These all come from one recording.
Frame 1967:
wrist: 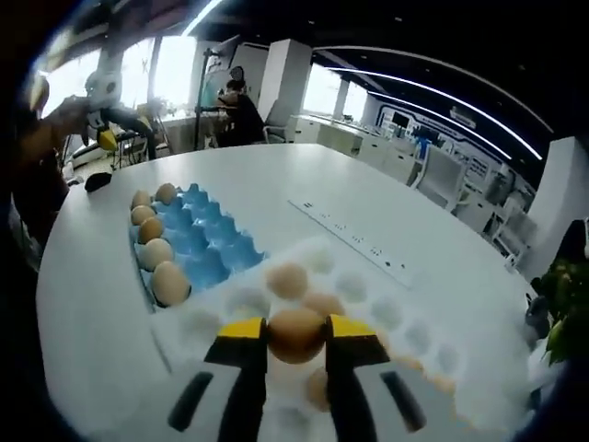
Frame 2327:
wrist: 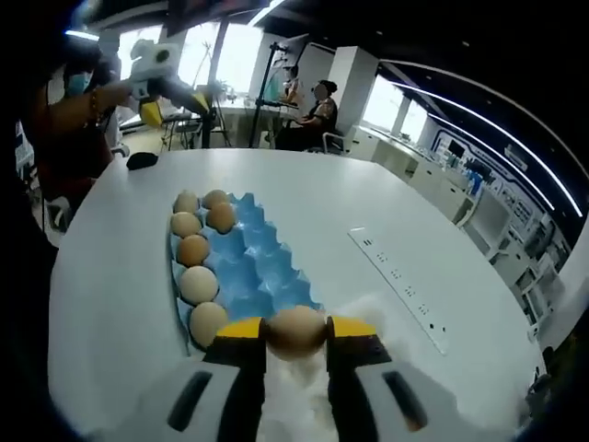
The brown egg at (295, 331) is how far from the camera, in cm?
9.4 cm
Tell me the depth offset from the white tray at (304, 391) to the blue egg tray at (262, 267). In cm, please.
10.2 cm
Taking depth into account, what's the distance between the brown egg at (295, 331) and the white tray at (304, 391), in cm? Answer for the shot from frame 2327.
8.5 cm
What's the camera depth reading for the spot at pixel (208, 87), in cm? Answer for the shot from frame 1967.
126.0 cm
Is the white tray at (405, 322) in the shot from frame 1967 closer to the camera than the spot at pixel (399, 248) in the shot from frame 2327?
Yes
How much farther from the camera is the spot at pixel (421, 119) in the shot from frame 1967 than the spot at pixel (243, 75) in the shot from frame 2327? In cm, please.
221.3 cm
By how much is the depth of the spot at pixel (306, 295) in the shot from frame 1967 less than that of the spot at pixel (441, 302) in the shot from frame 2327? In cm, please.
9.0 cm
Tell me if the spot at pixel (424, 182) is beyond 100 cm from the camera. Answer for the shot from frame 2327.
Yes
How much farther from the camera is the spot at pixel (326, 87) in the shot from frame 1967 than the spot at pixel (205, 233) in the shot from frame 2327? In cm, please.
451.9 cm
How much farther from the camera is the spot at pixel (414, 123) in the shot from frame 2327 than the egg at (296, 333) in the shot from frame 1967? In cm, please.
490.4 cm
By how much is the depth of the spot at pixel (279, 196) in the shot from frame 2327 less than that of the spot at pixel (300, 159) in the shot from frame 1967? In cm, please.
27.2 cm
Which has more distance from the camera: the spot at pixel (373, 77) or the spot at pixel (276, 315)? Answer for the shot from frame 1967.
The spot at pixel (373, 77)
